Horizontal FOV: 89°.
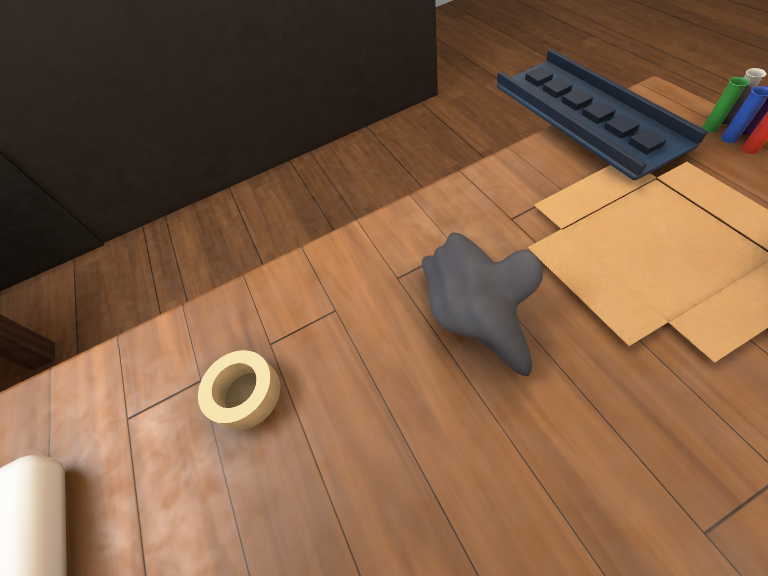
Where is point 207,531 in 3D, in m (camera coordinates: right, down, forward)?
(-0.189, 0.261, 0.416)

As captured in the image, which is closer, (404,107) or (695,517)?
(695,517)

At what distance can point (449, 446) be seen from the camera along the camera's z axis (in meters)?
0.429

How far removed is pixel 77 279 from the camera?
1875 millimetres

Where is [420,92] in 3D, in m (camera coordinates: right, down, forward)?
(0.210, -1.125, 2.237)

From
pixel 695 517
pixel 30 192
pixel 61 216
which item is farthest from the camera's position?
pixel 61 216

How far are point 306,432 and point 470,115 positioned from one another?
2.111 metres

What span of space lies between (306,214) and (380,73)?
859mm

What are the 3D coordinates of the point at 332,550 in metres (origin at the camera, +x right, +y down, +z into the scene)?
(-0.052, 0.264, 0.391)

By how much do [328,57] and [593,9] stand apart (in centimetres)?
197.3

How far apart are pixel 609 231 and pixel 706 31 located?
2.734 m

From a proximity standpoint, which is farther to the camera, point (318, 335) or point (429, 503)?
point (318, 335)

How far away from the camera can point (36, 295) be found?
6.084ft

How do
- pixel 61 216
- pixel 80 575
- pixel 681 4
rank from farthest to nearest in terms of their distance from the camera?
pixel 681 4 > pixel 61 216 > pixel 80 575

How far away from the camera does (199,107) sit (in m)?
1.752

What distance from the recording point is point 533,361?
46.8 cm

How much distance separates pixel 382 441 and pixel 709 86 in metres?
2.598

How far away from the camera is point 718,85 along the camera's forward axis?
2.000 m

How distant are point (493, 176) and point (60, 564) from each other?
0.742 metres

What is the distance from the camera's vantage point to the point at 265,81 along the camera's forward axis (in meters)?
1.804

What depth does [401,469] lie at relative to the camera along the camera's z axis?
1.388 feet

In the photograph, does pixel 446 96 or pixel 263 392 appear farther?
pixel 446 96

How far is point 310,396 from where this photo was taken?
1.586 feet
